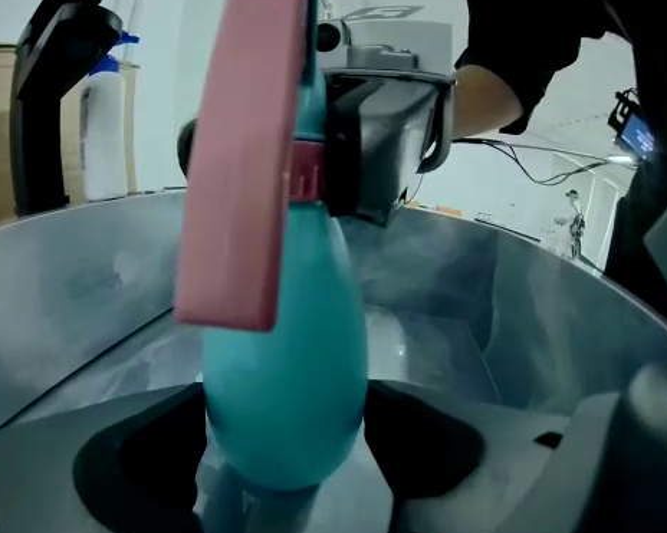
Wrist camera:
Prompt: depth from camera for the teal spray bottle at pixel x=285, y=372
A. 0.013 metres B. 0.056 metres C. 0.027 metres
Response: B

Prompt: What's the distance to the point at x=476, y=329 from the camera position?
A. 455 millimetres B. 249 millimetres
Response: B

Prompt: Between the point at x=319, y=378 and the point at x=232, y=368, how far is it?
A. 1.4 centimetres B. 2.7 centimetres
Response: B

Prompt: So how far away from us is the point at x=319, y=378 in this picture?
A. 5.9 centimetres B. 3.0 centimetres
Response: A

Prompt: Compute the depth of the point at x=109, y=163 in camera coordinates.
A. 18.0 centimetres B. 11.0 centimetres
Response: B

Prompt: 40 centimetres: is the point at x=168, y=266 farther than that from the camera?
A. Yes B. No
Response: B

